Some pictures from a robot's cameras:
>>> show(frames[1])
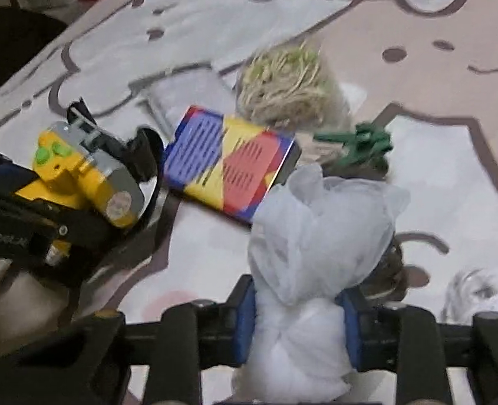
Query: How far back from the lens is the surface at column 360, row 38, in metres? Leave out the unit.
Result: 0.404
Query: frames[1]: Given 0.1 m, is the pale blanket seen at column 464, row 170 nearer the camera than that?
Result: No
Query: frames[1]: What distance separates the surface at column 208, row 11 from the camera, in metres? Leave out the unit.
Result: 0.505
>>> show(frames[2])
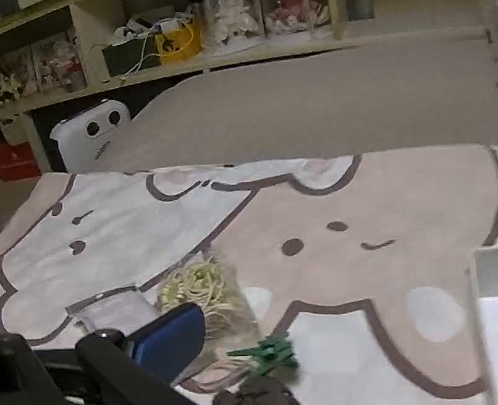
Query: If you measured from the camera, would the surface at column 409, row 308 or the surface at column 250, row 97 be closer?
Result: surface at column 409, row 308
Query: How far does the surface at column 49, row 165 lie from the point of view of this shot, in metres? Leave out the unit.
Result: 1.474
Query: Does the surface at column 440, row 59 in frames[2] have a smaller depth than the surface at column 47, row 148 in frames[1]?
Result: No
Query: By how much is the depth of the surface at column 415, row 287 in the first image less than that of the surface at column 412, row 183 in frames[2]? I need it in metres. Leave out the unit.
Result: 0.264
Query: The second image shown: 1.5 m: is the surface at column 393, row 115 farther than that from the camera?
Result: No
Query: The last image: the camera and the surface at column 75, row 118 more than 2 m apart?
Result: No
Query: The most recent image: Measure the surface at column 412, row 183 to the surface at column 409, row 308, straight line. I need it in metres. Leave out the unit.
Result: 0.180
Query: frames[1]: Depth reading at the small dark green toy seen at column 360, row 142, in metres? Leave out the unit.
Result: 0.259
